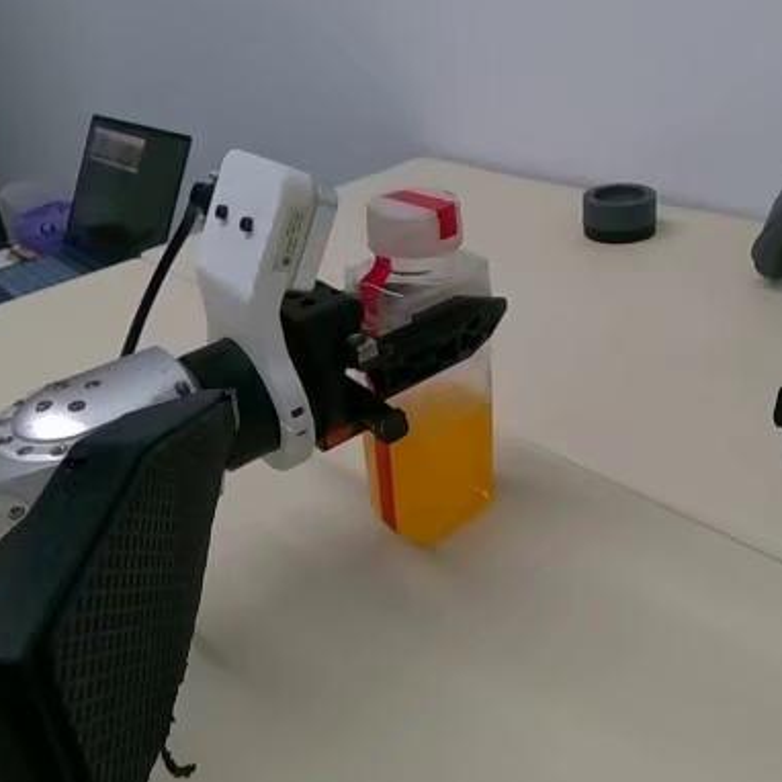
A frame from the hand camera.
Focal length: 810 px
1. Before the grasp: does the red-and-white cap fit within a 4 inches grip aperture?
yep
2. Identify the one closer to the camera: the red-and-white cap or the bottle.
red-and-white cap
